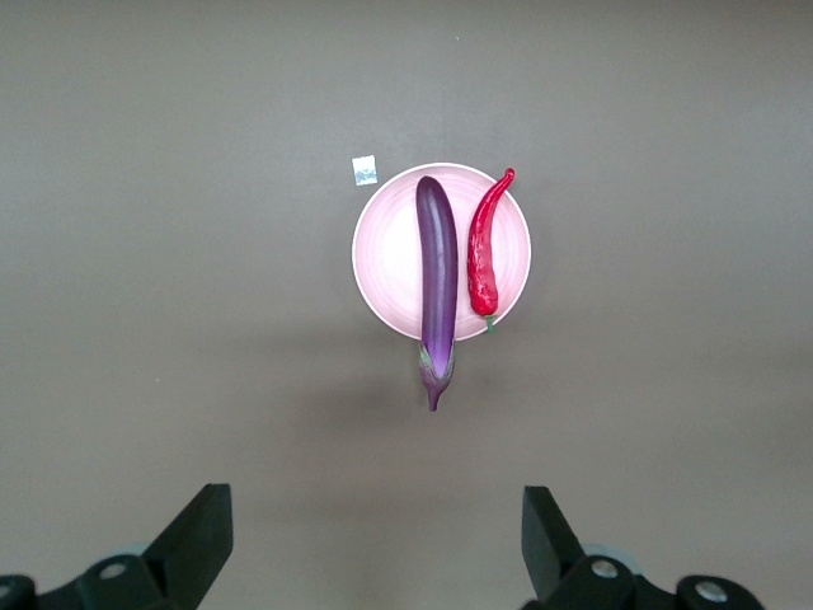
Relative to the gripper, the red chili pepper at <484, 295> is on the right.
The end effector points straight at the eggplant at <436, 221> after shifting 1.4 inches to the right and 4.9 inches up.
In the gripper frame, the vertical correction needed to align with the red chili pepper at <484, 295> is 1.8 inches up.
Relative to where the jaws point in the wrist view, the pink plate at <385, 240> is 4.2 inches up.
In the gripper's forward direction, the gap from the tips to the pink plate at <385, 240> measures 15.9 inches.
